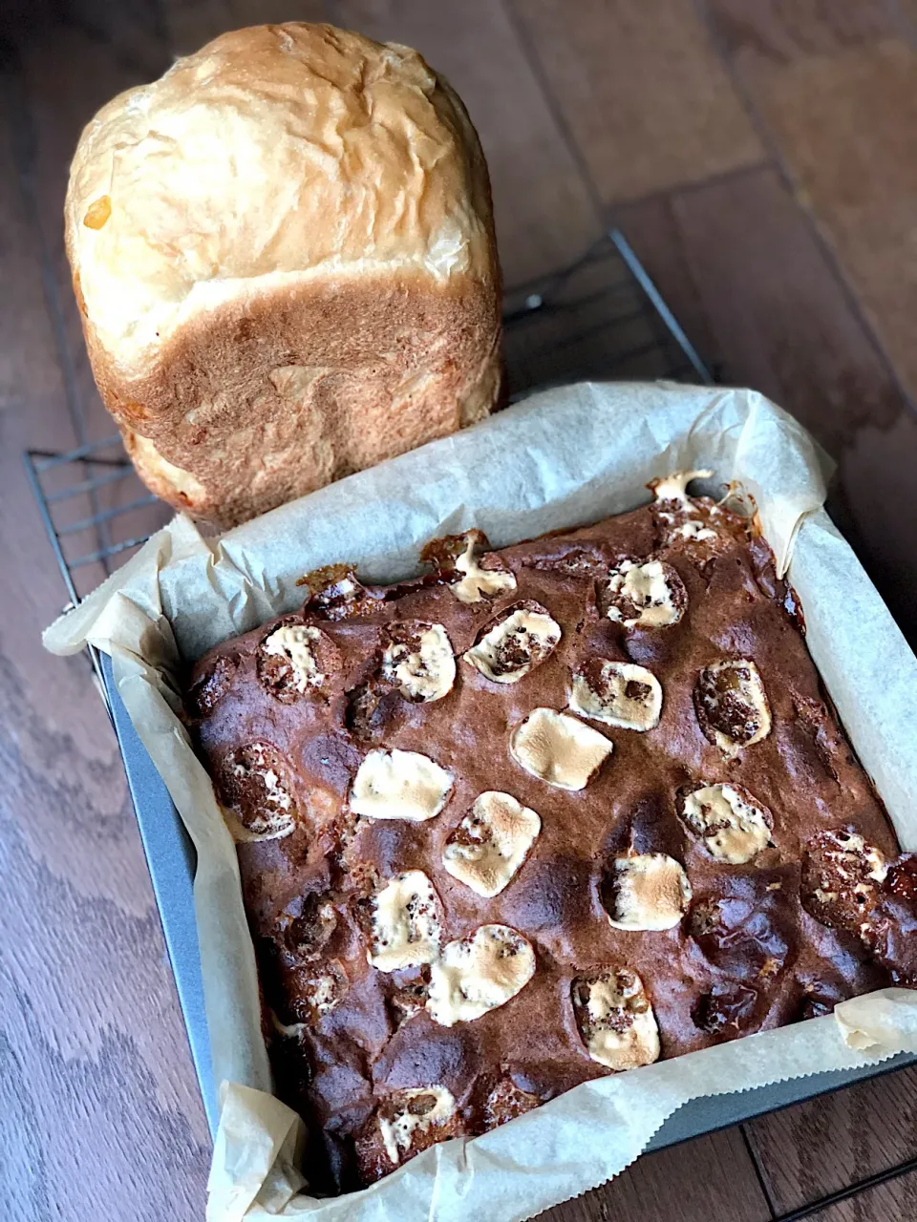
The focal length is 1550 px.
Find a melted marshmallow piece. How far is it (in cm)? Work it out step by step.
Position in the image: (479, 974)
Endpoints: (429, 1012), (524, 938)
Apparent size = √((524 − 429)² + (1012 − 938)²) = 120 px
Real size ≈ 3.2 cm
Depth = focal length × real size / apparent size = 1550 × 3.2 / 120 = 41.3 cm
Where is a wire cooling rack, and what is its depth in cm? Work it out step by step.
Position in the image: (538, 352)
Endpoints: (44, 523), (660, 304)
Apparent size = √((660 − 44)² + (523 − 304)²) = 654 px
Real size ≈ 24.8 cm
Depth = focal length × real size / apparent size = 1550 × 24.8 / 654 = 58.8 cm
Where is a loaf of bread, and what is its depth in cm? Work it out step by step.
Position in the image: (285, 265)
Endpoints: (245, 518), (318, 27)
Apparent size = √((318 − 245)² + (518 − 27)²) = 496 px
Real size ≈ 14.0 cm
Depth = focal length × real size / apparent size = 1550 × 14.0 / 496 = 43.8 cm
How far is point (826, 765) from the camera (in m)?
0.44
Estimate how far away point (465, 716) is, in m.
0.44
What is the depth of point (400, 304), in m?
0.45
